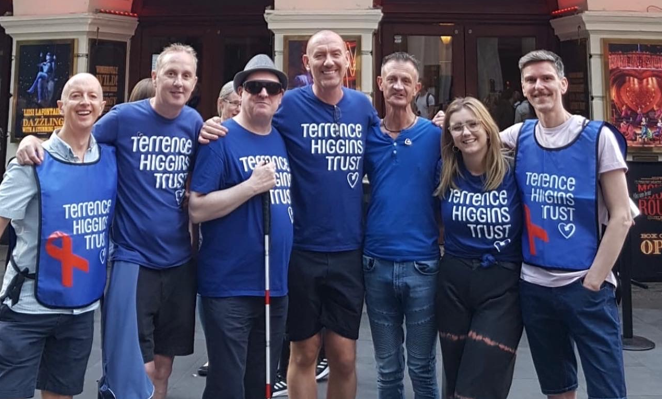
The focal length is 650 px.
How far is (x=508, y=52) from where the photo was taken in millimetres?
10172

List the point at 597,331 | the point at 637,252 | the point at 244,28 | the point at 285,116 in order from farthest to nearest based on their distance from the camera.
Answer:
the point at 244,28
the point at 637,252
the point at 285,116
the point at 597,331

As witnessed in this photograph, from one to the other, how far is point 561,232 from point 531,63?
0.88 m

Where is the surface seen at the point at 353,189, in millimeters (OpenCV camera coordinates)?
(128, -57, 3709)

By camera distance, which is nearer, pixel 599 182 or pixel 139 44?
pixel 599 182

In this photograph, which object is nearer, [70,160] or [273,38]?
[70,160]

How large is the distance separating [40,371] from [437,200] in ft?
7.44

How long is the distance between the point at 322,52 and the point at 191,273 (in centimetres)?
143

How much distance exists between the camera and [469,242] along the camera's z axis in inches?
132

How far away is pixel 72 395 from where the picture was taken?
10.7 feet

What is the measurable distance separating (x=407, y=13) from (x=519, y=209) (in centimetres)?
730

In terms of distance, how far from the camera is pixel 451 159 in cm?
347

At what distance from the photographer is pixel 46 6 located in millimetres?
9669

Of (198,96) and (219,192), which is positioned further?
(198,96)

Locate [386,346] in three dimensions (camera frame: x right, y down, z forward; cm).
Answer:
(31, 83, 363)

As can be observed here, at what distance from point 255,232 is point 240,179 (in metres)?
0.29

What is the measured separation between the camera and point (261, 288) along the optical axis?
11.2 ft

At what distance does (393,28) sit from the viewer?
10.0 m

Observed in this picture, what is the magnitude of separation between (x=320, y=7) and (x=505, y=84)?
328 centimetres

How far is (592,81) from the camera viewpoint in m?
8.86

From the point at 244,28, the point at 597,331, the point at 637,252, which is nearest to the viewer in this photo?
the point at 597,331

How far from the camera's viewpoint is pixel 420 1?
33.0 feet

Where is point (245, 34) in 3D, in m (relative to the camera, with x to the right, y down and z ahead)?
(-1.38, -2.68, 10.51)
